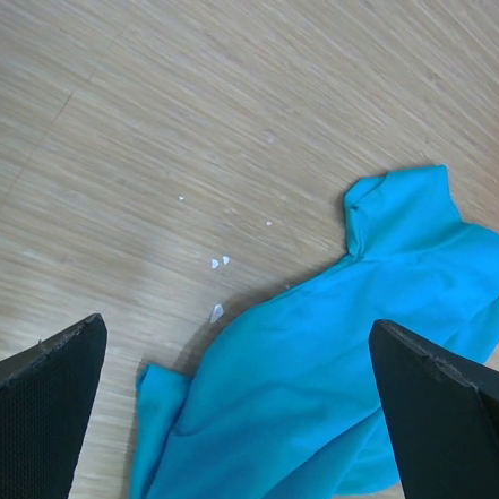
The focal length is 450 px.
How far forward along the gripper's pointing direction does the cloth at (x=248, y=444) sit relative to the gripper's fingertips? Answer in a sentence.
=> Ignoring sideways offset, the cloth at (x=248, y=444) is ahead of the fingertips along the gripper's pointing direction by 4 cm.
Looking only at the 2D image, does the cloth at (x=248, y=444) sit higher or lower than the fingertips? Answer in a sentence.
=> In the 2D image, the cloth at (x=248, y=444) appears lower than the fingertips.
